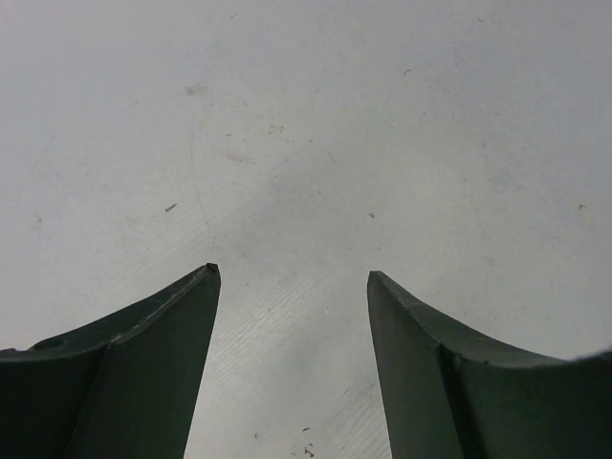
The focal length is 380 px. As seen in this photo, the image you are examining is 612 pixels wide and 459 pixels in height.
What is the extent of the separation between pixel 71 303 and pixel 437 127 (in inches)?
14.67

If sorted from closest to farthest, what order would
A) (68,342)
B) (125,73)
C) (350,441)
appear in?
(68,342) < (350,441) < (125,73)

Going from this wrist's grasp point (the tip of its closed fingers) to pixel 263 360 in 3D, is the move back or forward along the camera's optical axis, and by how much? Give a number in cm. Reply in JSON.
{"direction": "forward", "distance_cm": 15.7}

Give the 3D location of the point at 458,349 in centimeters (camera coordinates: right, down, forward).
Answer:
(3.1, 2.3, 7.4)

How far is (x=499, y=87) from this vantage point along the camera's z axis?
0.376 metres

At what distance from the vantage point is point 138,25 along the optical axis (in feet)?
1.348

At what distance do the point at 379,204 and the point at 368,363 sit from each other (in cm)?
13.9

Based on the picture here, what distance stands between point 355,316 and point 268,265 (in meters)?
0.086

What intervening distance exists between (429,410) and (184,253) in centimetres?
29.1

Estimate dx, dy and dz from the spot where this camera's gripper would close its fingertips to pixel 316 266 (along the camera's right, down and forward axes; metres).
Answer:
(0.015, 0.011, 0.178)

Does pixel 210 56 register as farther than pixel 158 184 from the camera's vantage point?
Yes

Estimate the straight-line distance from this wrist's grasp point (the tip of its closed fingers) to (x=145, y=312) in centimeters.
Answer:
6.4

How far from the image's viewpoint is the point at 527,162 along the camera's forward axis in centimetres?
35.2

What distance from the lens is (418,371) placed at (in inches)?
3.25

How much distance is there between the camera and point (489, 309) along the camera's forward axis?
0.313m

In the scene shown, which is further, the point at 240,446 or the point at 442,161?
the point at 442,161

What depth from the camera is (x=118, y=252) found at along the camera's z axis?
336 mm

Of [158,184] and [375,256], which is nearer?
[375,256]

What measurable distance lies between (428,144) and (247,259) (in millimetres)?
203

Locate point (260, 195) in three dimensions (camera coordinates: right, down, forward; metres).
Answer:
(-0.040, -0.035, 0.349)

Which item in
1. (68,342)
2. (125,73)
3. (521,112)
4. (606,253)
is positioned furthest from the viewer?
(125,73)

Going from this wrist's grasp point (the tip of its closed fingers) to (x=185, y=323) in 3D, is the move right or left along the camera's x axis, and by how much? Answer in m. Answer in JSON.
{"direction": "left", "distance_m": 0.030}

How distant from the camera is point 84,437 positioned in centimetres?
6.6

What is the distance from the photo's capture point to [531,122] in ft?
1.192

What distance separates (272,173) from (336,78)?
0.404ft

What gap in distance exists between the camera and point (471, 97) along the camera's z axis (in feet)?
1.225

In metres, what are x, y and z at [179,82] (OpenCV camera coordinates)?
(-0.129, -0.156, 0.387)
